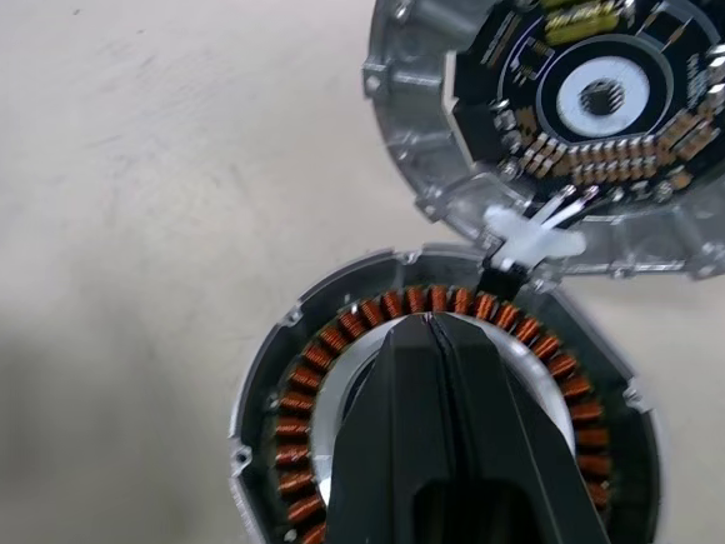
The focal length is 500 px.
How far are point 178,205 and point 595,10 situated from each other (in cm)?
13.9

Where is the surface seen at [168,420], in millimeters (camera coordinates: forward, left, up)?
(137, 54, -41)

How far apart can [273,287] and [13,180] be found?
10.6 centimetres

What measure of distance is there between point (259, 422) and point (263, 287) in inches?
2.13

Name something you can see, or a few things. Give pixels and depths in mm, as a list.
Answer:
- lid (578, 111): 100 mm

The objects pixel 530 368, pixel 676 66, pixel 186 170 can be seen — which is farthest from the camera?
pixel 186 170

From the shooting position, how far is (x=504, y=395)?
0.220 feet

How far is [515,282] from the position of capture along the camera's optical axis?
0.425ft

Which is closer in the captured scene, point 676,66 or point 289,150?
point 676,66

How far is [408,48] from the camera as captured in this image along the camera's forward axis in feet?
0.317

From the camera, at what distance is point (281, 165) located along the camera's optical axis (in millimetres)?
183

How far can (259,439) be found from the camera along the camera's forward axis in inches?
4.41

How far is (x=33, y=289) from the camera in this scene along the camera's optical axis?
0.157 meters

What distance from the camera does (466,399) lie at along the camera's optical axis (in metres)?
0.067

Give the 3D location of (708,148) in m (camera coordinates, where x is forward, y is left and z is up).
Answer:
(0.095, -0.068, 0.024)

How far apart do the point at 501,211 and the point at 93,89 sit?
176 millimetres

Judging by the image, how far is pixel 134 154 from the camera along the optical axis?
0.185 meters
